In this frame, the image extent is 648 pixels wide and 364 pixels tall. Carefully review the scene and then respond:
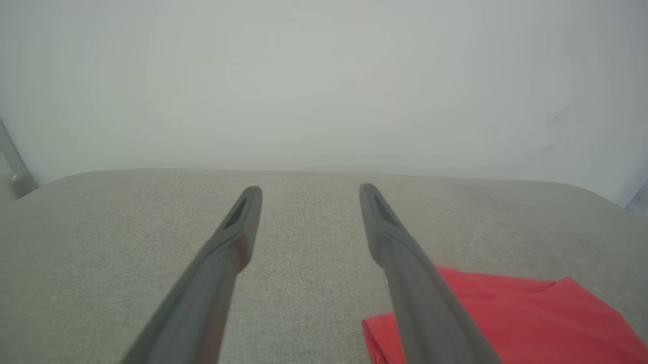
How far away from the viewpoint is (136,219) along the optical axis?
0.31 meters

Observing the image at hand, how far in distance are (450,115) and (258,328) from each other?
0.63 m

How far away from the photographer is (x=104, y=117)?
0.55 metres

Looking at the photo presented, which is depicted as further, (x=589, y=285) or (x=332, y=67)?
(x=332, y=67)

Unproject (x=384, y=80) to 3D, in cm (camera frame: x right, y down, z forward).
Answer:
(14.1, -21.1, 56.8)

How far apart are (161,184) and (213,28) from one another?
32.4 centimetres

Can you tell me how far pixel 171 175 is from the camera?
42.9cm

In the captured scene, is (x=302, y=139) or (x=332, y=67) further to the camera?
(x=302, y=139)

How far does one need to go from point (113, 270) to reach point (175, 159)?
42.6 centimetres

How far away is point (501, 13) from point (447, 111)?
230mm

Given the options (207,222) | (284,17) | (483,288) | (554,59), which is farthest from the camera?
(554,59)

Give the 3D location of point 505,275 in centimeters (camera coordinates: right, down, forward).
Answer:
(20.7, 11.7, 27.4)

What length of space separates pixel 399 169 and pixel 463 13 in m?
0.38

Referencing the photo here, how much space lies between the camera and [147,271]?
24.3 centimetres

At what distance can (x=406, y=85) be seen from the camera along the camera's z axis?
57.8 centimetres

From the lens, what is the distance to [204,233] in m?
0.29

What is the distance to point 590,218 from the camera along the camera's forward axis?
403mm

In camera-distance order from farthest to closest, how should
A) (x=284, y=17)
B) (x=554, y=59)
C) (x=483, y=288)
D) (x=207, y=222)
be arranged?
(x=554, y=59), (x=284, y=17), (x=207, y=222), (x=483, y=288)

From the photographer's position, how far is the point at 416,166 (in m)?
0.69

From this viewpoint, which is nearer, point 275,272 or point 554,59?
point 275,272

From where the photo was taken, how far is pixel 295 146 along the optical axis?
0.62m

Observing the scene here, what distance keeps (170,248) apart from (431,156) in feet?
2.07

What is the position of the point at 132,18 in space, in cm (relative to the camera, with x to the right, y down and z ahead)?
(-37.1, -30.1, 46.7)
